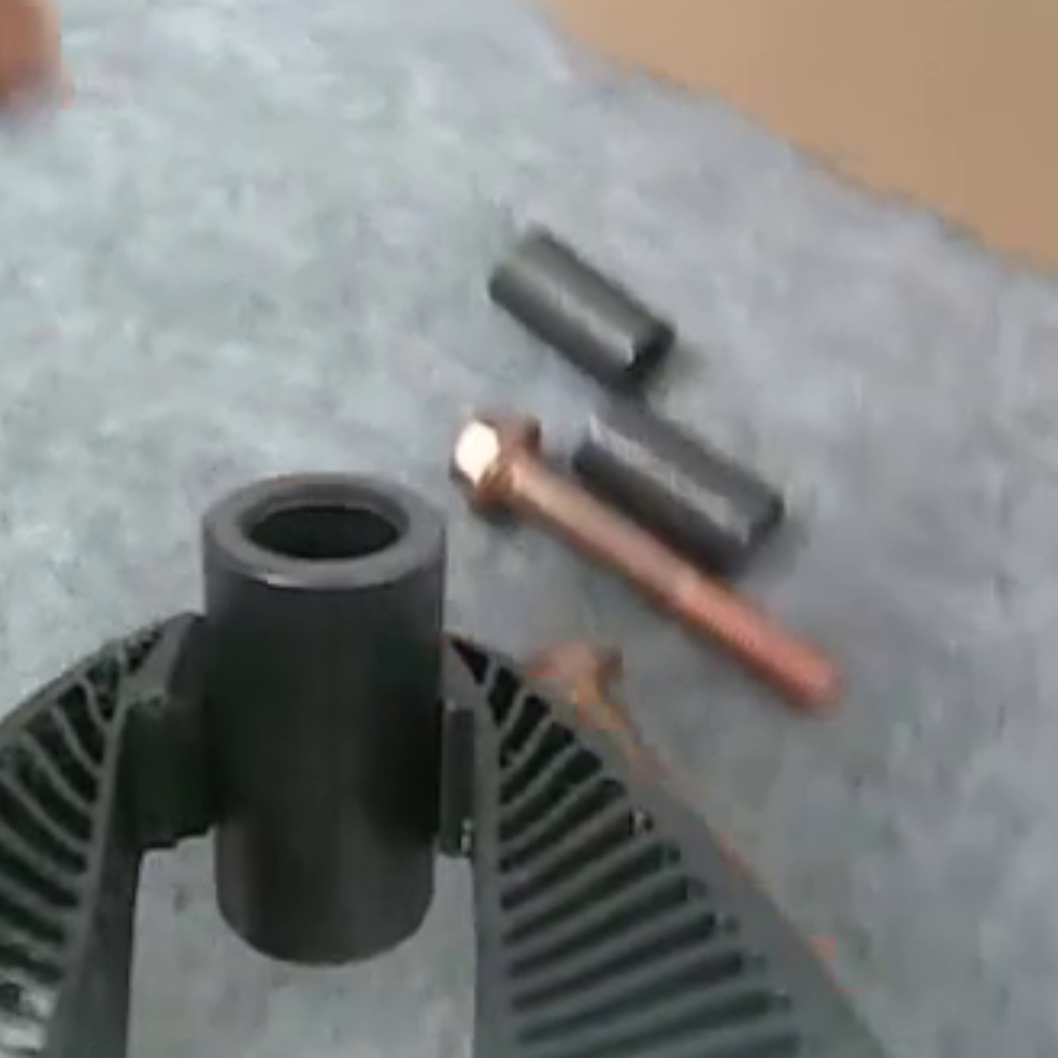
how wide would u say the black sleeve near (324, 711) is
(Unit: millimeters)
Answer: 20 millimeters
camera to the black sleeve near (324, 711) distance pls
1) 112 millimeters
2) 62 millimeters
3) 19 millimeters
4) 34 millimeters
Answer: 1
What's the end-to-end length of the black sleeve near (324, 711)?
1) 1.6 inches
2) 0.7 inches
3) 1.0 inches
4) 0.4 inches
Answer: 1
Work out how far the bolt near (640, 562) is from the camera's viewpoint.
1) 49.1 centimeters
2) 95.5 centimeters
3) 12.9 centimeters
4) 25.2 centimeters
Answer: 4
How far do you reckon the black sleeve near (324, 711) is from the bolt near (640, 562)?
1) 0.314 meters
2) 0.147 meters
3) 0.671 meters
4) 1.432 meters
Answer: 2
